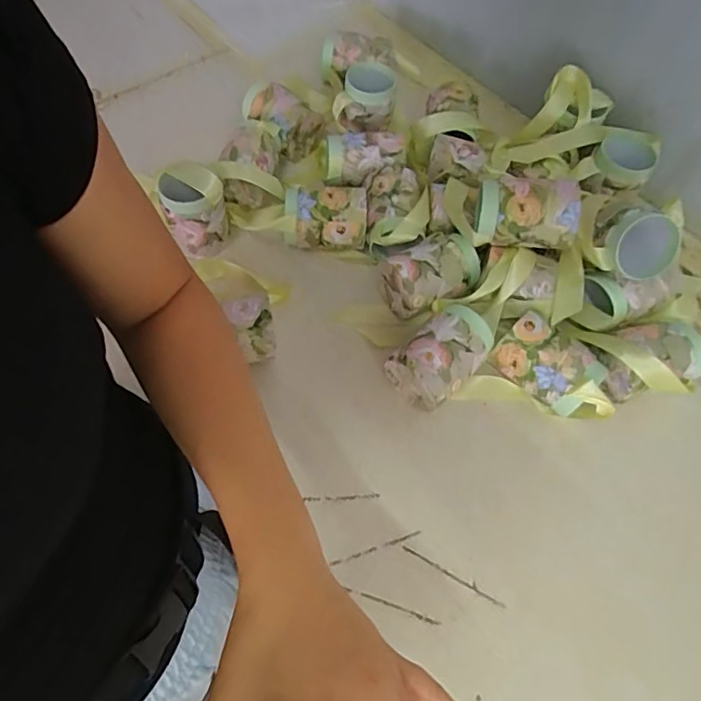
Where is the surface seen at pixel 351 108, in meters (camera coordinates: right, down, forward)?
(0.001, -0.320, 0.680)

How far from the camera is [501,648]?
0.477m

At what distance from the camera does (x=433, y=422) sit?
0.561 meters

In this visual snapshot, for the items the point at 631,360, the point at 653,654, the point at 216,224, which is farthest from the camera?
the point at 216,224

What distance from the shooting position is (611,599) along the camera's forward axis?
50.0 centimetres

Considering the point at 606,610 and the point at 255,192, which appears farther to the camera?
the point at 255,192

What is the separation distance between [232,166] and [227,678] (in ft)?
1.747

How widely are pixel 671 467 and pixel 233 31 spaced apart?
949 mm

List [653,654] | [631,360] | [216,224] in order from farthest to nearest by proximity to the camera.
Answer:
1. [216,224]
2. [631,360]
3. [653,654]

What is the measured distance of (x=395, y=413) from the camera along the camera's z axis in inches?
22.25

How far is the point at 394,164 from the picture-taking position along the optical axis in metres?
0.639

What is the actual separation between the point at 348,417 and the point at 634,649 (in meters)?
0.320

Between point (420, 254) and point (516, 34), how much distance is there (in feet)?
1.281

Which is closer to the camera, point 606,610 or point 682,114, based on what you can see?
point 606,610

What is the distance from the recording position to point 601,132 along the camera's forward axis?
26.16 inches

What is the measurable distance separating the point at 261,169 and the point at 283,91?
0.128 m

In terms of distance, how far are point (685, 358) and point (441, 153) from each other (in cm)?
35.9

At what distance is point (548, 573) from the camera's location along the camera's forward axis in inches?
20.03

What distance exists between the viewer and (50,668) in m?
0.282

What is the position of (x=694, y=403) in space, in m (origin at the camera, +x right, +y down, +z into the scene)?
(0.371, 0.056, 0.593)

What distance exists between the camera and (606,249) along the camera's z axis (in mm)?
538

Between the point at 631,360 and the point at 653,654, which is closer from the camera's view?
the point at 653,654

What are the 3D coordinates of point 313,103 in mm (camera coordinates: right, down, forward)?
(-50, -336, 694)
